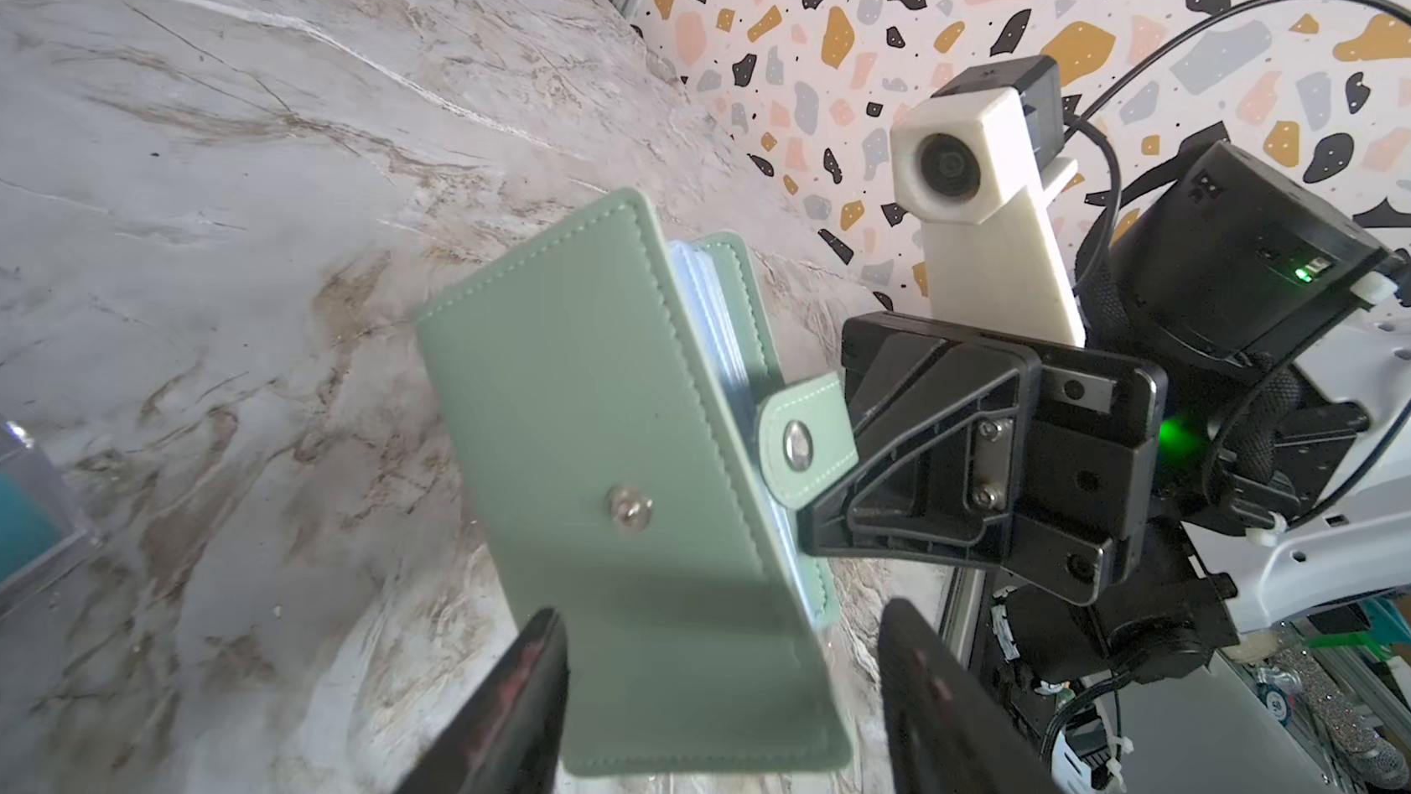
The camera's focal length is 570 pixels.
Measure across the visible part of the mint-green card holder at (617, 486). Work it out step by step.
Real size ~ 8.3 cm
Opposite edges: (492, 558), (851, 438)
Apparent size = sqrt((851 - 492)**2 + (558 - 438)**2) = 379 px
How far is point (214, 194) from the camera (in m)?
0.288
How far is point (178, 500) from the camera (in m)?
0.211
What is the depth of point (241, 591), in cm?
20.6
